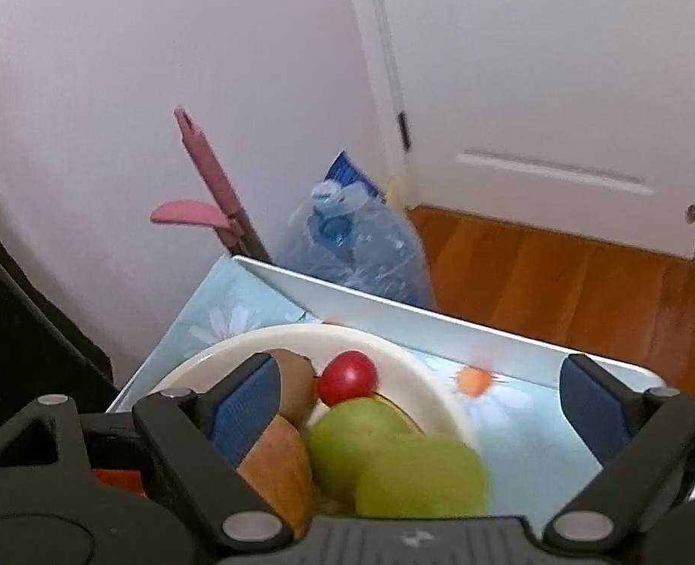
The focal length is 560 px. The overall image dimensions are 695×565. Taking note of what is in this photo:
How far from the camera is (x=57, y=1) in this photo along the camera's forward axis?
61.7cm

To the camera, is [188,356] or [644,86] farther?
[644,86]

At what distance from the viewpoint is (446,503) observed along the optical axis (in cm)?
19.6

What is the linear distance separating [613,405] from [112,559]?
93mm

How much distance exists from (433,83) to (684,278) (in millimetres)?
769

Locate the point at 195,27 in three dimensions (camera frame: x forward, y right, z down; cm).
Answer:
(83.8, -26.1, -41.1)

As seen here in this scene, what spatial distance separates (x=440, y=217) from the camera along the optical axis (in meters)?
1.524

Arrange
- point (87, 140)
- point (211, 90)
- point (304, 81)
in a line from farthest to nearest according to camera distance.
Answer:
point (304, 81)
point (211, 90)
point (87, 140)

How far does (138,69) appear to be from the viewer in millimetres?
775

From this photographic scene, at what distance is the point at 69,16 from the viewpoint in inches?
25.26

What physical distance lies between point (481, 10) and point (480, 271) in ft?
2.072

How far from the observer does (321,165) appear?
1.249 m

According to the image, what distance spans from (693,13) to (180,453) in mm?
1085

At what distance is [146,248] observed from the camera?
35.08 inches

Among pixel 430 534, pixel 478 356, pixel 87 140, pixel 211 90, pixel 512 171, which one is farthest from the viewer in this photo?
pixel 512 171

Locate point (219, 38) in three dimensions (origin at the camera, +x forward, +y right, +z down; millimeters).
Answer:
(891, -230, -414)

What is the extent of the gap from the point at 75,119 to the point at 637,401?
79.5 cm

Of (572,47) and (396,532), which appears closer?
(396,532)

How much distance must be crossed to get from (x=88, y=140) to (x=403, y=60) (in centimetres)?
77.2

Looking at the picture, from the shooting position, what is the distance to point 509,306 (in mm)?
1280

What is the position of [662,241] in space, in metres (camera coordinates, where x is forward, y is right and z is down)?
(1.216, 0.761, -0.089)

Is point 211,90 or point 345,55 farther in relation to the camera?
point 345,55

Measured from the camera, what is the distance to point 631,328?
1.149 meters
